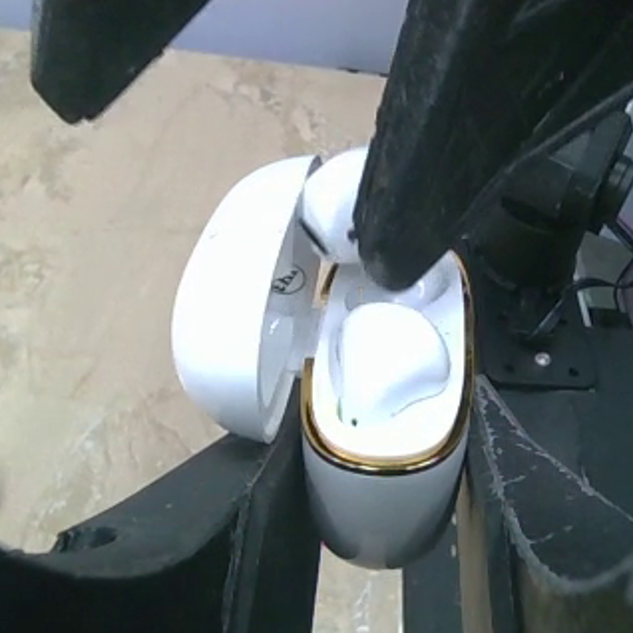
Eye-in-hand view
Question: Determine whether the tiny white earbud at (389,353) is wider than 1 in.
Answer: no

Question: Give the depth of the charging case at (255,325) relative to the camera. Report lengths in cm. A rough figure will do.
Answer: 9

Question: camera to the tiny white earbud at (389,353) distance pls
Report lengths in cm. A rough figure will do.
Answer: 10

